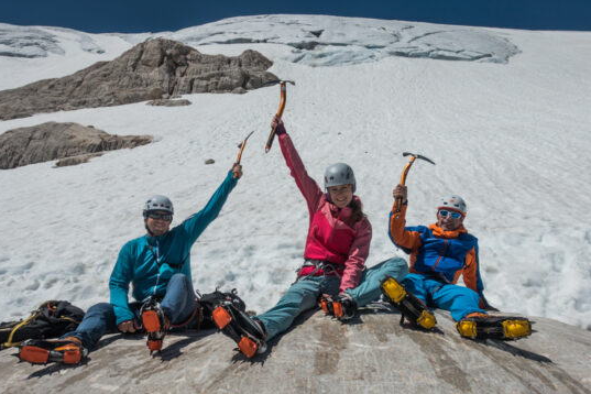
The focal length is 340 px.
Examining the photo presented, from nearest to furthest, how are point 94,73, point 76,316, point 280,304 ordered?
1. point 280,304
2. point 76,316
3. point 94,73

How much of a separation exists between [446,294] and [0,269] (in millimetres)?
6797

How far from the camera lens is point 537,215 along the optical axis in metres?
6.99

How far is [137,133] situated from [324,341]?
17255 mm

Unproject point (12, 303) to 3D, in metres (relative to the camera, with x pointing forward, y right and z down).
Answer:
(4.83, -3.92, 1.48)

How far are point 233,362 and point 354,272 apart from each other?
1.34 metres

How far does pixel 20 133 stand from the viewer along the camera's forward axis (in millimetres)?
16058

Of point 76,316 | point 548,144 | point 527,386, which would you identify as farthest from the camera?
point 548,144

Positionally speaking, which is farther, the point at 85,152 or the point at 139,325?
the point at 85,152

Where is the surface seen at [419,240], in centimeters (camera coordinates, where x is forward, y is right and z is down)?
(392, 146, 51)

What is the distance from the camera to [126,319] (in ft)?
10.6

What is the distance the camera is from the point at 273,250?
6.34 metres

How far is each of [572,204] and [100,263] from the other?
9.86 meters

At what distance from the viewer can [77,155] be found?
1482 centimetres

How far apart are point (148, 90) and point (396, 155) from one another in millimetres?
19945

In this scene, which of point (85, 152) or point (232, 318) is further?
point (85, 152)

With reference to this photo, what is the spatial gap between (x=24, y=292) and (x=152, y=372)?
13.2 ft

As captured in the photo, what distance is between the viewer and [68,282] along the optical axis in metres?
5.44

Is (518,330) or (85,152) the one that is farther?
(85,152)

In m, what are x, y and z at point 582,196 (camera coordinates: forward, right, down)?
(7.93, 6.92, -0.01)

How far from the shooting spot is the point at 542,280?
4.96 m

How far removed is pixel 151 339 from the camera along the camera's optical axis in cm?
269

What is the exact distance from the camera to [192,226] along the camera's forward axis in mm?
3743
